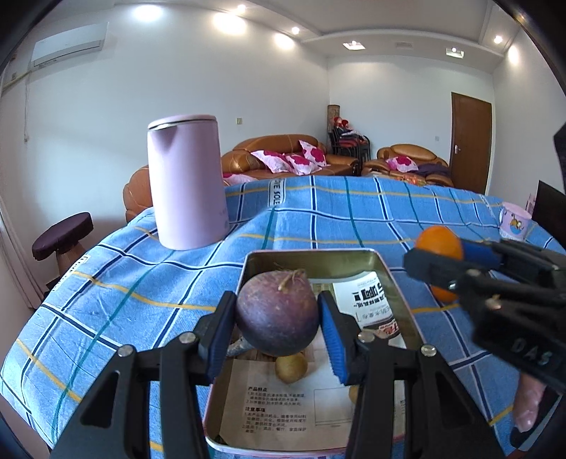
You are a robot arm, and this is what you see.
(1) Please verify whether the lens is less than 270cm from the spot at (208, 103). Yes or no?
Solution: yes
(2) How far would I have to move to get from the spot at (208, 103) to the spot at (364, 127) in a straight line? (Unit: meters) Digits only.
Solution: 3.082
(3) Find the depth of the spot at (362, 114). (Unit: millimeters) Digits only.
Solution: 3542
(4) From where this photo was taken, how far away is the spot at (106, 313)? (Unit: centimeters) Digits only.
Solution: 18.7
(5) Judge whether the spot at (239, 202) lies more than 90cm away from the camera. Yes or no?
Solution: no
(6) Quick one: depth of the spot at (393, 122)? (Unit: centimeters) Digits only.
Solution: 323.6
